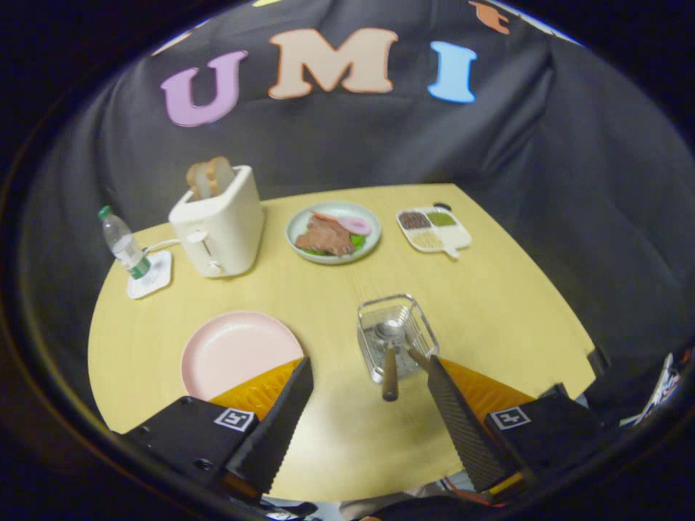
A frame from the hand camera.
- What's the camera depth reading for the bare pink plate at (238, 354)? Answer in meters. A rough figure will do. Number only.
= 0.32
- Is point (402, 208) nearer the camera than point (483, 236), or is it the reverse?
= point (483, 236)
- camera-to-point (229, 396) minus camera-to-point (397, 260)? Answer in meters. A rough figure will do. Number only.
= -0.40
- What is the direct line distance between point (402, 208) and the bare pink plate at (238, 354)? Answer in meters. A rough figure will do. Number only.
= 0.57
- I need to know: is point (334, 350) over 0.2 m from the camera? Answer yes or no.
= yes
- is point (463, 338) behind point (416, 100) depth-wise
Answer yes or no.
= no
